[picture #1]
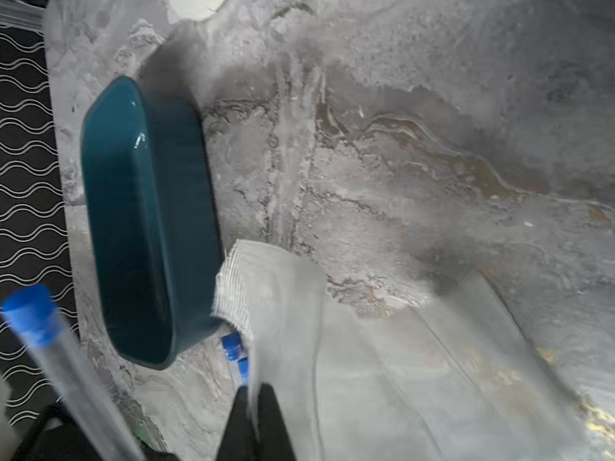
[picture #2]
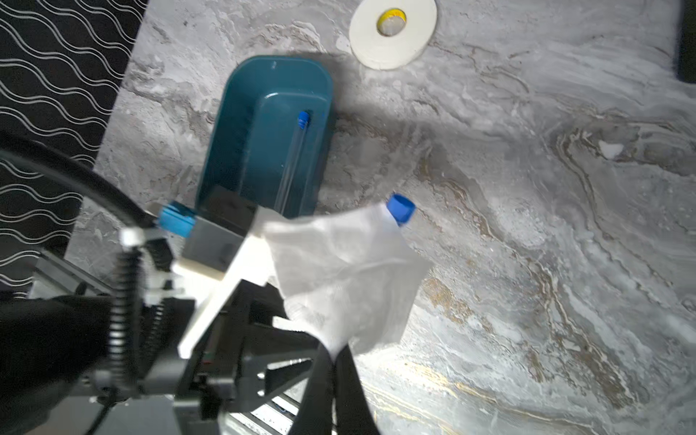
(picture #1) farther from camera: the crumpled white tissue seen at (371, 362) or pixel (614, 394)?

The crumpled white tissue seen at (371, 362).

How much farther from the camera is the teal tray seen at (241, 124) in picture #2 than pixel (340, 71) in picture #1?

0.154 meters.

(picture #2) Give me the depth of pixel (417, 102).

0.336 meters.

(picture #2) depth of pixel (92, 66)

0.504 meters.

